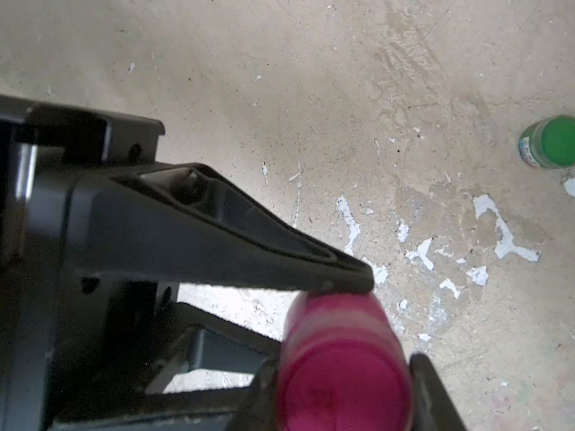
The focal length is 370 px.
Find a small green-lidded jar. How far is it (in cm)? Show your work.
Position in the image: (555, 139)
Opposite edges: (547, 119), (561, 167)
Size in pixels = sqrt((561 - 547)^2 + (167 - 119)^2) = 50 px
Real size ≈ 3.2 cm
Distance from the camera = focal length * real size / size in pixels = 370 * 3.2 / 50 = 23.7 cm
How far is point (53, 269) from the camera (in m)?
0.086
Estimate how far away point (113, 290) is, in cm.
10.9
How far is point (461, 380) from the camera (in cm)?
27.2
